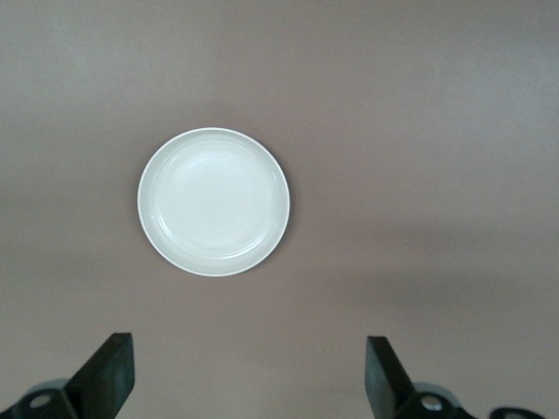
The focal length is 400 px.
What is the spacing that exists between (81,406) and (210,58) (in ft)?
1.527

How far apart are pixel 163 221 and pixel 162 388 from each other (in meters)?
0.261

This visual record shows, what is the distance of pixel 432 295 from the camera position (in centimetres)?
57.5

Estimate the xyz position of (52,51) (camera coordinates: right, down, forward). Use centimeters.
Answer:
(-29.1, -20.3, 50.1)

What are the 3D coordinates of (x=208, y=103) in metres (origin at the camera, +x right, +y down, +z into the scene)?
(-0.093, -0.139, 0.517)

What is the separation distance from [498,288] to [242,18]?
20.34 inches

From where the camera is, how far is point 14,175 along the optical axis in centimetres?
53.3

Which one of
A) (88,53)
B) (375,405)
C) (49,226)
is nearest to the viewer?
(375,405)

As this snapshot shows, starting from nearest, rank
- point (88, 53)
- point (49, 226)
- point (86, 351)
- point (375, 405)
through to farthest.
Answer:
1. point (375, 405)
2. point (88, 53)
3. point (49, 226)
4. point (86, 351)

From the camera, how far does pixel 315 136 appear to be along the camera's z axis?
0.528 m

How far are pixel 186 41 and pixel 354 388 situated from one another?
0.550 meters

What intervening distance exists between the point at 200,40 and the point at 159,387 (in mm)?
502

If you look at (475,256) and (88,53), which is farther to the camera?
(475,256)

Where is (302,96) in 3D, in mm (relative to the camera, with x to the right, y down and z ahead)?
(30, -148, 517)

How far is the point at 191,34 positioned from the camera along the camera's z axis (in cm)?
49.9

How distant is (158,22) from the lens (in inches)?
19.50

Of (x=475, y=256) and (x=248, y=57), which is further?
(x=475, y=256)

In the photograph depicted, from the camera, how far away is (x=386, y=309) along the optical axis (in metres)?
0.579

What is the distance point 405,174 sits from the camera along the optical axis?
0.540 m

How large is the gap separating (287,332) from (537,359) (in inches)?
14.96

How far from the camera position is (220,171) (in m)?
0.530

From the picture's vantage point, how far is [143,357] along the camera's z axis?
590mm

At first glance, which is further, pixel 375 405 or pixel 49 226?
pixel 49 226
